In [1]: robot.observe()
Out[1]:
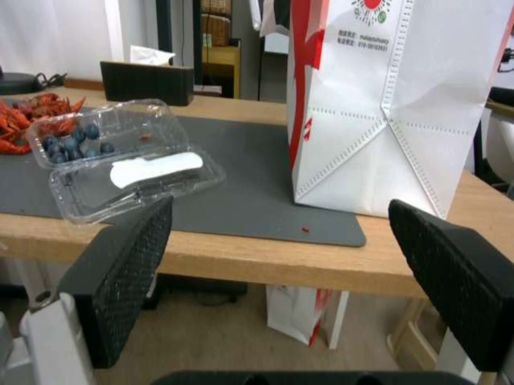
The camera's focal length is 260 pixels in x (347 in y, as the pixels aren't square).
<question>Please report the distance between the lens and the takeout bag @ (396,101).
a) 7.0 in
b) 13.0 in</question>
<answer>b)</answer>
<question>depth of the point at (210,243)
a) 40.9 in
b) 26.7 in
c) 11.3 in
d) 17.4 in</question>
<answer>c)</answer>
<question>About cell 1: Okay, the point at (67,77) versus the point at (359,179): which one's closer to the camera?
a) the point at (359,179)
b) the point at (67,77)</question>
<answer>a)</answer>
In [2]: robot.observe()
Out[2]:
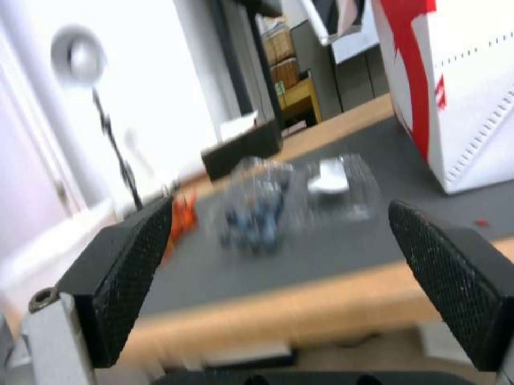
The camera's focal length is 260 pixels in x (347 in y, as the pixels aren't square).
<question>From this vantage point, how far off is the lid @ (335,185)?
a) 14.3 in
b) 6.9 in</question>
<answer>a)</answer>
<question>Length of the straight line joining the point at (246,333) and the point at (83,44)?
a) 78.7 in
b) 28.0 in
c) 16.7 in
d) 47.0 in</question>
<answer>b)</answer>
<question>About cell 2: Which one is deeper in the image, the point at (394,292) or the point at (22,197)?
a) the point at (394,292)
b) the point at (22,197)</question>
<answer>b)</answer>
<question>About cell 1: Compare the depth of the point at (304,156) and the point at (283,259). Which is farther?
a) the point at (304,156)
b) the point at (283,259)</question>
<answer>a)</answer>
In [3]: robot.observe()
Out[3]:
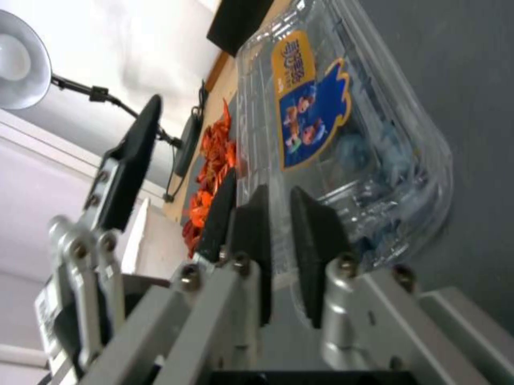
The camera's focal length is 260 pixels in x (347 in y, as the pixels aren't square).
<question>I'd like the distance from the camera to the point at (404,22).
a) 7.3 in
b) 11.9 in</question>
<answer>a)</answer>
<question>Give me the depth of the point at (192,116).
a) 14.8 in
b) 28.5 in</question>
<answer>b)</answer>
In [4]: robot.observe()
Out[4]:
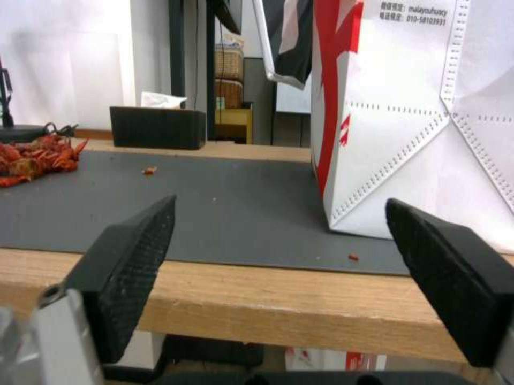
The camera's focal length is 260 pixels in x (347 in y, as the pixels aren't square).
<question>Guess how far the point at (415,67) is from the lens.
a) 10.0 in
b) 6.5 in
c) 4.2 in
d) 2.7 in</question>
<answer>a)</answer>
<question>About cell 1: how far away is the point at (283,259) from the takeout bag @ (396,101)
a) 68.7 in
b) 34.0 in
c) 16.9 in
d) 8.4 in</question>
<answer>d)</answer>
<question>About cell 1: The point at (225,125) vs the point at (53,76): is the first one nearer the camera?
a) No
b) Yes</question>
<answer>b)</answer>
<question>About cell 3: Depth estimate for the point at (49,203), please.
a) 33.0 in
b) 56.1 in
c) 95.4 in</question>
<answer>a)</answer>
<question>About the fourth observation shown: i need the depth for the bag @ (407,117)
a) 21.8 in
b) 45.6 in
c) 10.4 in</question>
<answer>c)</answer>
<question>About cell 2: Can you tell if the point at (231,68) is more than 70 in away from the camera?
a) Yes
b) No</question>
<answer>b)</answer>
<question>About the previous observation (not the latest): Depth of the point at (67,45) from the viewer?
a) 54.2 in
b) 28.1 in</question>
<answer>b)</answer>
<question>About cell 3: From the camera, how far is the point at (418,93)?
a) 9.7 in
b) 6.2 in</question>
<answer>b)</answer>
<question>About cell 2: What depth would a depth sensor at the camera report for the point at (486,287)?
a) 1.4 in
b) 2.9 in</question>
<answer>b)</answer>
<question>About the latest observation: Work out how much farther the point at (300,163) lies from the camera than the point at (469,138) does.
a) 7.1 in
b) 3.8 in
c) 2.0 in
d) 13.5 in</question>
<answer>d)</answer>
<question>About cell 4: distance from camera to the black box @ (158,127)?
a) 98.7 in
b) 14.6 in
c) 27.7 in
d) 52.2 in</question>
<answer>c)</answer>
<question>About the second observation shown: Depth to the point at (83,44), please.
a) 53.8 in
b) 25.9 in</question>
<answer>b)</answer>
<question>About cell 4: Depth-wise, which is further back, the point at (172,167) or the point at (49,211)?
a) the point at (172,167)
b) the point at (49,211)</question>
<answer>a)</answer>
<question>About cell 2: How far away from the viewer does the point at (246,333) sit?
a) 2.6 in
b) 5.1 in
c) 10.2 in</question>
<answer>c)</answer>
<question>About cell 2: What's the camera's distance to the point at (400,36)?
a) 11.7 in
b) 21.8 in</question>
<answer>a)</answer>
